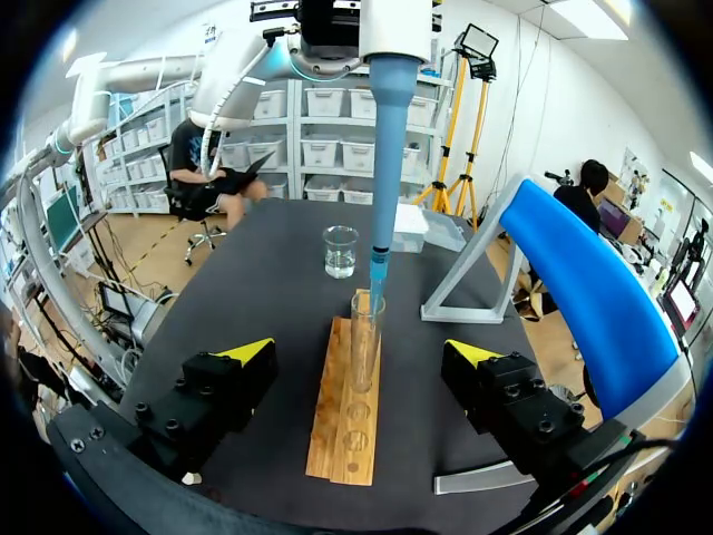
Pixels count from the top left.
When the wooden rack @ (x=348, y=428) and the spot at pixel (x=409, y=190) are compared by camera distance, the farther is the spot at pixel (x=409, y=190).
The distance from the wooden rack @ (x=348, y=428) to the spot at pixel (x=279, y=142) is 1.91 m.
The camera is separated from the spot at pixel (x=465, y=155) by 2.01 m.
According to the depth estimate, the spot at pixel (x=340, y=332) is 0.34 m from the camera.
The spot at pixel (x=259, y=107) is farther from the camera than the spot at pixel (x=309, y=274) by 0.99 m.
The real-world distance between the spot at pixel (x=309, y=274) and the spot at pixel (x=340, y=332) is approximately 0.16 m.
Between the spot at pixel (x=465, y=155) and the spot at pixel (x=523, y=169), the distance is 0.79 m.
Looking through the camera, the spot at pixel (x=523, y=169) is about 2.05 m away.
